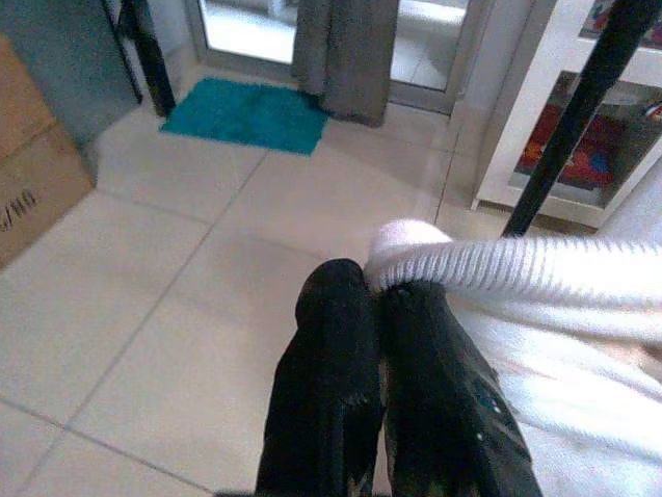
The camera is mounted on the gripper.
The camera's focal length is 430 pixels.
(1) Determine whether the ribbed hem at 517,265 or the spot at 69,175 is closer to the camera.
Solution: ribbed hem at 517,265
(2) Tell me how far into the scene the spot at 70,398 sits, measured from the camera. Use centimeters. Digits only.
Solution: 79.9
(3) Check which of the spot at 337,48 and the spot at 636,381 is farther from the camera.
Solution: spot at 337,48
